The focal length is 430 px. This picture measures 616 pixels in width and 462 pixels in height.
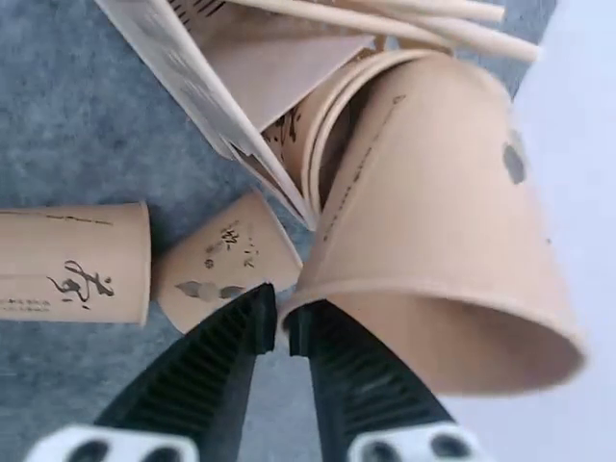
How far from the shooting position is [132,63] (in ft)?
0.79

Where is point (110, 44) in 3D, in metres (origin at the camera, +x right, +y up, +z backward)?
(-0.109, 0.099, -0.230)

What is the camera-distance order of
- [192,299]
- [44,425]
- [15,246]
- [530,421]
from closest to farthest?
[15,246]
[192,299]
[44,425]
[530,421]

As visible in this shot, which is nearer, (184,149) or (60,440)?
(60,440)

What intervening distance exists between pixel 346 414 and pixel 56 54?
0.752 ft

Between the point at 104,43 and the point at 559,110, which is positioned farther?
the point at 559,110

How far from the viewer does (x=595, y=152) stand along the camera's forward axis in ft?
1.23

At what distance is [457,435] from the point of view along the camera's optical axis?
0.248 ft

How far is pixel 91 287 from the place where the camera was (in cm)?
21.5

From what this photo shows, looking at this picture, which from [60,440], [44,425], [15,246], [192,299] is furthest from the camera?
[44,425]

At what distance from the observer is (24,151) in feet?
0.76

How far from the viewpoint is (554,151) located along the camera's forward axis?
0.40 meters

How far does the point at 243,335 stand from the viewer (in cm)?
10.9

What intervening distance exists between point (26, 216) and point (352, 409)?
0.21 m

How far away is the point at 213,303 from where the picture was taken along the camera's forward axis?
0.27 meters

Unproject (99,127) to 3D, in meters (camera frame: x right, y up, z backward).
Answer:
(-0.122, 0.058, -0.244)

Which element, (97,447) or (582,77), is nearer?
(97,447)

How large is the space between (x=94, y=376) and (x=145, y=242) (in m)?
0.15

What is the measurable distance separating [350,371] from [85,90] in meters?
0.22

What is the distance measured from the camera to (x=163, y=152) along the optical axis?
0.881 feet

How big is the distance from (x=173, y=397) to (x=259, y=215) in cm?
18.6

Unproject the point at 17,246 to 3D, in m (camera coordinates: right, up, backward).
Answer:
(-0.142, -0.007, -0.206)

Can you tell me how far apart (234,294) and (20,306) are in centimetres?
10.9
